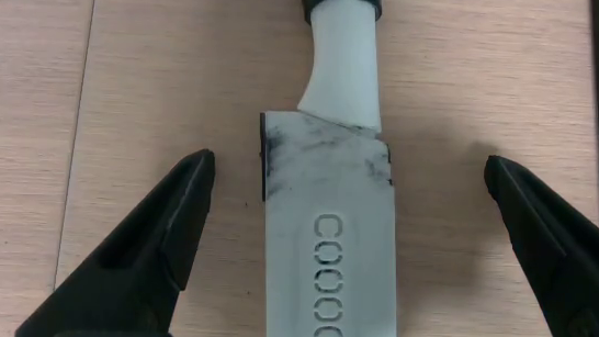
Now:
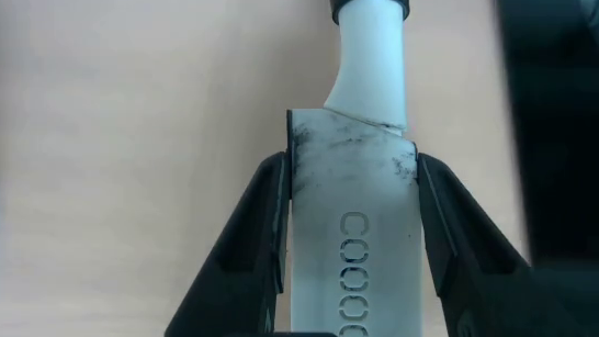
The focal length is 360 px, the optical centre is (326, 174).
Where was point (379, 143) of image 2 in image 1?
moved
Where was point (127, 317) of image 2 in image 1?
out of view
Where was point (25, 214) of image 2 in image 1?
out of view
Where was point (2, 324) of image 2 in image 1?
out of view
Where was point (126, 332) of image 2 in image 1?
out of view
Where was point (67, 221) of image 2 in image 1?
out of view
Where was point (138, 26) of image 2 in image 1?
out of view
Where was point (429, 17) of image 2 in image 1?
out of view
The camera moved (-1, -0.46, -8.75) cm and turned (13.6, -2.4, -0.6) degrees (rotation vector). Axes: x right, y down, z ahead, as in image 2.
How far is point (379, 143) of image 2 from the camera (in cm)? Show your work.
In image 1: it moved, so can't triangulate
Estimated depth ≈ 12.9 cm
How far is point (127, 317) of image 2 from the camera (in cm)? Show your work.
In image 1: out of view, so can't triangulate
Estimated depth ≈ 17.2 cm
